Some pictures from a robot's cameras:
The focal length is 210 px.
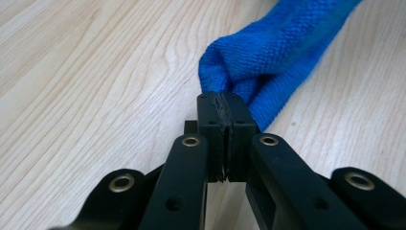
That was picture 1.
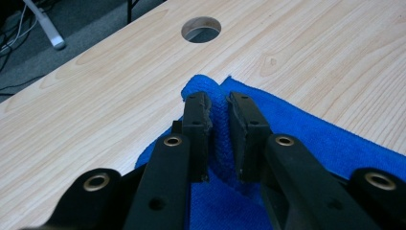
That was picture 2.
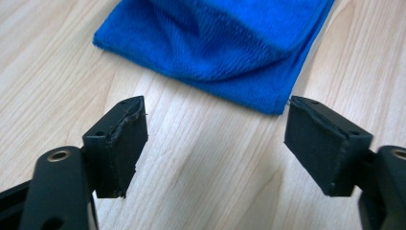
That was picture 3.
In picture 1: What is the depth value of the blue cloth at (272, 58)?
106 mm
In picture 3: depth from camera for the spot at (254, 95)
124 mm
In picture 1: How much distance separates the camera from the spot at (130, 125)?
115 mm
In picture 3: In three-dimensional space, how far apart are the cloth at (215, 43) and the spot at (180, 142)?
64 mm
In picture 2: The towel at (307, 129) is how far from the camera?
176 mm
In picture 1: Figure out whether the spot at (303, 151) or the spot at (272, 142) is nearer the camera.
the spot at (272, 142)
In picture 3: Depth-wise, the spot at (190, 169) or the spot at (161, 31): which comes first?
the spot at (190, 169)
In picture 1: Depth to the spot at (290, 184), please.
55 mm
